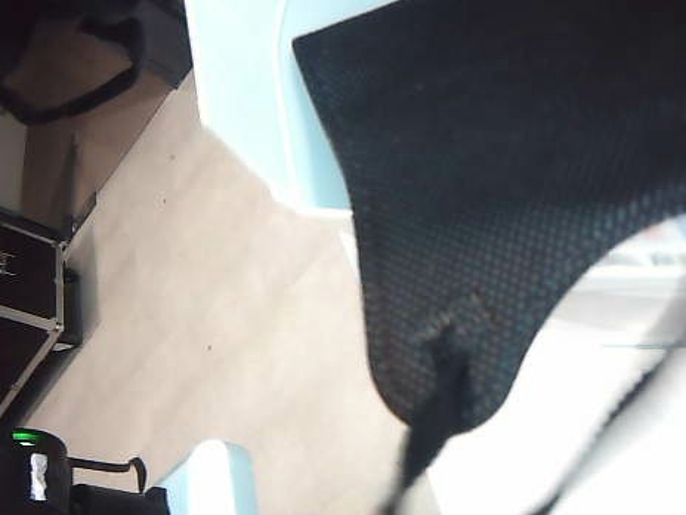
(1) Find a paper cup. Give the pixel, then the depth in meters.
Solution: not visible
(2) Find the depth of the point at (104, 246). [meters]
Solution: 3.05
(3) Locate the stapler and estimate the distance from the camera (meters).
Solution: not visible
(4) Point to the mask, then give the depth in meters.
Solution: (485, 151), 0.12 m
